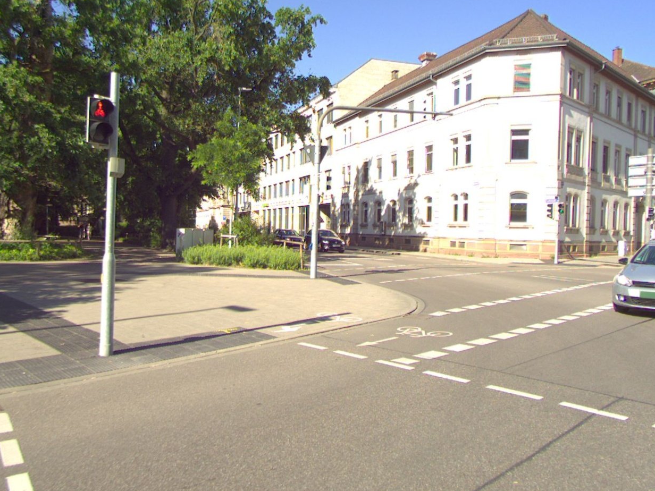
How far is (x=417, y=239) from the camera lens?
134 feet

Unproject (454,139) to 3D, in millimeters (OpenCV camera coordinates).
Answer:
(8300, -6816, 36492)

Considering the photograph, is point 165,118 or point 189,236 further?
point 165,118

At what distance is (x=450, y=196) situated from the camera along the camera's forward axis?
120ft

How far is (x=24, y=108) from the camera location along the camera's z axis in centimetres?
1725

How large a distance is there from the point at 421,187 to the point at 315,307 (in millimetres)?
31158

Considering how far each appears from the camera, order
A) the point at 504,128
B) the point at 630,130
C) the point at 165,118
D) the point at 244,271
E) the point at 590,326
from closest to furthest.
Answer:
1. the point at 590,326
2. the point at 244,271
3. the point at 165,118
4. the point at 504,128
5. the point at 630,130

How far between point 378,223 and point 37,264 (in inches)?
1335

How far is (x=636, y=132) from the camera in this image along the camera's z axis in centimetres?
4254

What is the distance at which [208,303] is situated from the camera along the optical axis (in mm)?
10110

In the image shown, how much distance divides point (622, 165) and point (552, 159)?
12023 millimetres

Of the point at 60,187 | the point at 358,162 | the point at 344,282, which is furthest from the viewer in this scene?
the point at 358,162

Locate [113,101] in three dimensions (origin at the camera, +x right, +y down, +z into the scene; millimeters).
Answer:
(-2667, -1726, 6248)

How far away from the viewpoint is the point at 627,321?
1003cm

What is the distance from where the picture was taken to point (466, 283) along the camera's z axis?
15628 mm

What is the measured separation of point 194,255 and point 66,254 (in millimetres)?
5913

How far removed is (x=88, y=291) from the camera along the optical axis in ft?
34.8

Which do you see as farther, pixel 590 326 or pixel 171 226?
pixel 171 226

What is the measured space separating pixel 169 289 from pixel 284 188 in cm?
6028

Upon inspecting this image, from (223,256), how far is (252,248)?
1.11 meters

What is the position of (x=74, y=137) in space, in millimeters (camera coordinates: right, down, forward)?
(-9415, -3847, 18485)

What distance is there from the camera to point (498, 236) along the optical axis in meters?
33.1
